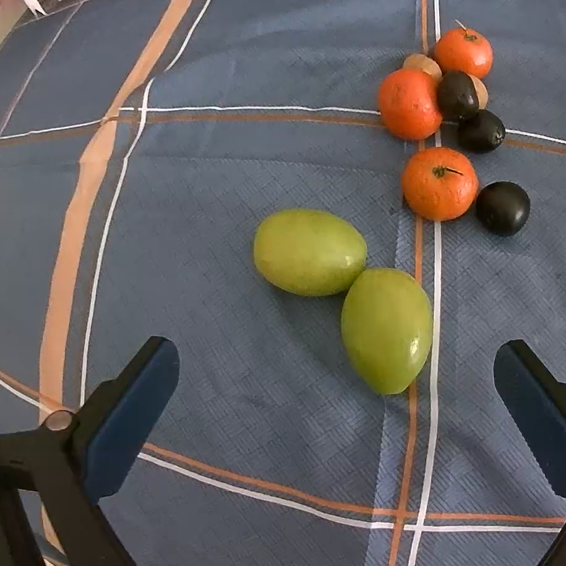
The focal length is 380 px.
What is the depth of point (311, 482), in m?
0.147
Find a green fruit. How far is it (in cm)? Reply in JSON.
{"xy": [386, 316], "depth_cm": 14.6}
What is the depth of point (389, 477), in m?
0.143
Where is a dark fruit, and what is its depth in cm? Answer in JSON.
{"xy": [503, 201], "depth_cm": 16.9}
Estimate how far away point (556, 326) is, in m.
0.158
